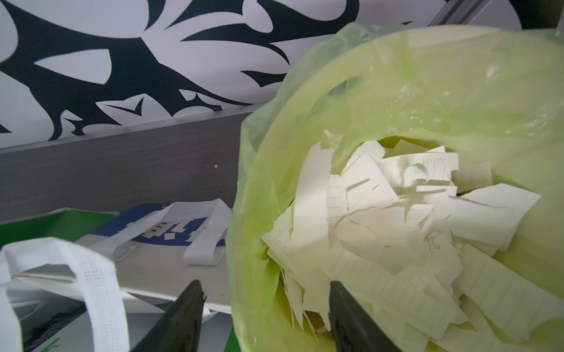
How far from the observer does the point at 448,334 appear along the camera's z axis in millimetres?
194

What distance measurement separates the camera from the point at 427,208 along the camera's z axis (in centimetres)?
20.5

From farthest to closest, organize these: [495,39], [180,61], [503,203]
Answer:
[180,61], [503,203], [495,39]

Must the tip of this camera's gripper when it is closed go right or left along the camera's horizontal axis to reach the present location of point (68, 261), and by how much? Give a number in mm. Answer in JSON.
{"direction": "left", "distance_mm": 125}

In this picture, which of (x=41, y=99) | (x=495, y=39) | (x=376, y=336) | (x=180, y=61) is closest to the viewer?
(x=376, y=336)

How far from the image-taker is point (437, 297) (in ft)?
0.648

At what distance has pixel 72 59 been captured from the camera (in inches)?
11.56

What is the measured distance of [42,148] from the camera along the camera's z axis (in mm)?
463

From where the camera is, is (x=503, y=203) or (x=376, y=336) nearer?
(x=376, y=336)

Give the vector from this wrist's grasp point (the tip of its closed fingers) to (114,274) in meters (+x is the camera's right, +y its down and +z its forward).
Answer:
(-0.099, 0.006, 0.029)

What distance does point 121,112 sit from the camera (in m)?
0.420

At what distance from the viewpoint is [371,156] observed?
205 mm

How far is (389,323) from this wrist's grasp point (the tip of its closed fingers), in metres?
0.180

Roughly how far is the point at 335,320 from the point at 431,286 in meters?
0.182

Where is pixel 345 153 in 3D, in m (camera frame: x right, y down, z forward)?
(0.075, -0.023, 0.199)

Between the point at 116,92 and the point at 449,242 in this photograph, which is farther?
the point at 116,92

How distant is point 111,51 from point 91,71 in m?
0.061

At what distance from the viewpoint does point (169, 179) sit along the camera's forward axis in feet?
1.421

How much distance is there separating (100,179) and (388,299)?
1.857ft

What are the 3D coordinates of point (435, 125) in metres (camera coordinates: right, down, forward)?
(0.148, -0.044, 0.178)

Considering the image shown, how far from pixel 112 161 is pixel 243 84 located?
34.0 centimetres

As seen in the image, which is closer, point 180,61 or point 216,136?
point 180,61

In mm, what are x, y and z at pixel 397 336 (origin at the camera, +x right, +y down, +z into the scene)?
(128, 150, 200)

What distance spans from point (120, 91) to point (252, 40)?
260 millimetres

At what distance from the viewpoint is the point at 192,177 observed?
0.431 metres

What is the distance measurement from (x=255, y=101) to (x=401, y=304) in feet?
1.329

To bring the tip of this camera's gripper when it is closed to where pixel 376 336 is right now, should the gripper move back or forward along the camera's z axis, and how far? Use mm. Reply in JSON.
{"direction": "back", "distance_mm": 34}
